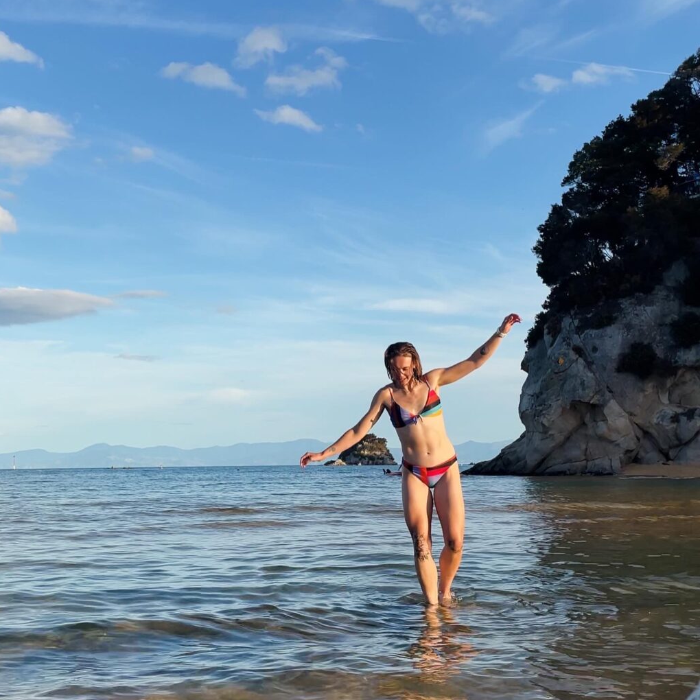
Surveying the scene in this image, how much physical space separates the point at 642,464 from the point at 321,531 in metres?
32.5

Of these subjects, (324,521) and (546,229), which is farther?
(546,229)

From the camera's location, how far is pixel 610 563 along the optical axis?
349 inches

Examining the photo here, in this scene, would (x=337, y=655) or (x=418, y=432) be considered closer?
(x=337, y=655)

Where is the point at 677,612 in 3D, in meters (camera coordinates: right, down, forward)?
(2.62, 2.10, 6.11)

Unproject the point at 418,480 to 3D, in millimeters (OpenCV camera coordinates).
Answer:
(590, 1113, 6548)

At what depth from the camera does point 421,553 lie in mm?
6471

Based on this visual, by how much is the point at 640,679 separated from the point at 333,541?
307 inches

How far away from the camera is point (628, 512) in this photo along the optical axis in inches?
640

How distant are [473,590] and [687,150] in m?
44.7

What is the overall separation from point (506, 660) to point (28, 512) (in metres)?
16.2

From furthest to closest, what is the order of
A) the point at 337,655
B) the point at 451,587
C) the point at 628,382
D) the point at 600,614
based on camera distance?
1. the point at 628,382
2. the point at 451,587
3. the point at 600,614
4. the point at 337,655

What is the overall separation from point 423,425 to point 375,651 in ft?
6.48

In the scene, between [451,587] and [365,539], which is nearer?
[451,587]

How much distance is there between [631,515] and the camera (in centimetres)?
1548

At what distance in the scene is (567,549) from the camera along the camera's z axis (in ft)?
33.4

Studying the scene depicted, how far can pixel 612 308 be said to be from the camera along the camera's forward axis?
146 feet

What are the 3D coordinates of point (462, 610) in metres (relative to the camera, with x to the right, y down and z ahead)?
(0.95, 2.20, 6.48)

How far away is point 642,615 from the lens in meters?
6.06

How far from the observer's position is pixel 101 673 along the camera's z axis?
4770 millimetres

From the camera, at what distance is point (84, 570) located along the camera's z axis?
28.9ft

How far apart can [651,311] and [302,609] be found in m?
40.6

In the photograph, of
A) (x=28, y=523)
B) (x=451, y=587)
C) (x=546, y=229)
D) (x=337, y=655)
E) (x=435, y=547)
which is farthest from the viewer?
(x=546, y=229)
